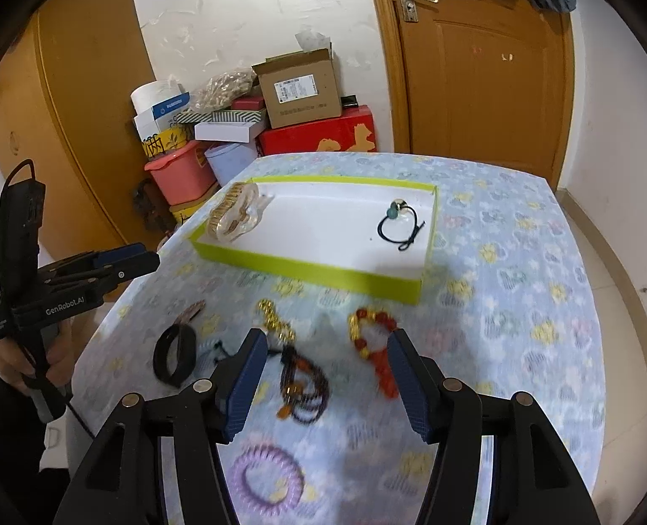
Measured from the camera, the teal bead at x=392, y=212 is 11.3 inches away.
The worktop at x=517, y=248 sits 8.9 inches from the camera.
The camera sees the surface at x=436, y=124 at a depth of 33.0 inches.
